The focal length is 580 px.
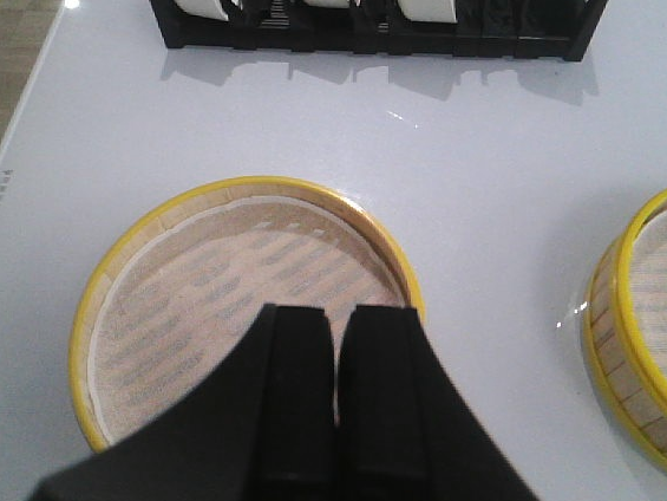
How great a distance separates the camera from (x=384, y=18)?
54.4 cm

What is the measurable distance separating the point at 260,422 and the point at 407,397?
2.2cm

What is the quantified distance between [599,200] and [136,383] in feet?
1.232

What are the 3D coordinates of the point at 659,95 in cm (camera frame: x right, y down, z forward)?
(29.5, -14.1, 51.9)

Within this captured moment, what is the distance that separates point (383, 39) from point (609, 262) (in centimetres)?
29.0

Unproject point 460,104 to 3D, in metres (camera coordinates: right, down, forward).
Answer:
(0.116, -0.133, 0.521)

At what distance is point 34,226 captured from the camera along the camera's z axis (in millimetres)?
475

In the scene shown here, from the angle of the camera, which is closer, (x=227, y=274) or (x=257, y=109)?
(x=227, y=274)

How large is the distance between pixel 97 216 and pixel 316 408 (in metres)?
0.440

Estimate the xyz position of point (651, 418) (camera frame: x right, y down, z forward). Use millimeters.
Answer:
(191, 101, 355)

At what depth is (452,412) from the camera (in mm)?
85

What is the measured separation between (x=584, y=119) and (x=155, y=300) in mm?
391

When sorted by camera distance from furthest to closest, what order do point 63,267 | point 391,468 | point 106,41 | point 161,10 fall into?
point 106,41 → point 161,10 → point 63,267 → point 391,468

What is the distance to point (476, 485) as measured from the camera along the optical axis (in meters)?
0.071

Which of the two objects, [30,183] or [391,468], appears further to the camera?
[30,183]

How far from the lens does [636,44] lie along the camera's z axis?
1.800 ft

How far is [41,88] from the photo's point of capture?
54.5 centimetres

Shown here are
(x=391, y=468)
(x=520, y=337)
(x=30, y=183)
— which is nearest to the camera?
(x=391, y=468)

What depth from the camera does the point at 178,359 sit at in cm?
39.4

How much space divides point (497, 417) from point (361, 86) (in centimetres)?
31.1

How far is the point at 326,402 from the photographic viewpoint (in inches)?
3.40

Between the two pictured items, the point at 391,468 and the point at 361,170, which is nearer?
the point at 391,468

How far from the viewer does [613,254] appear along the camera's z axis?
39.2cm
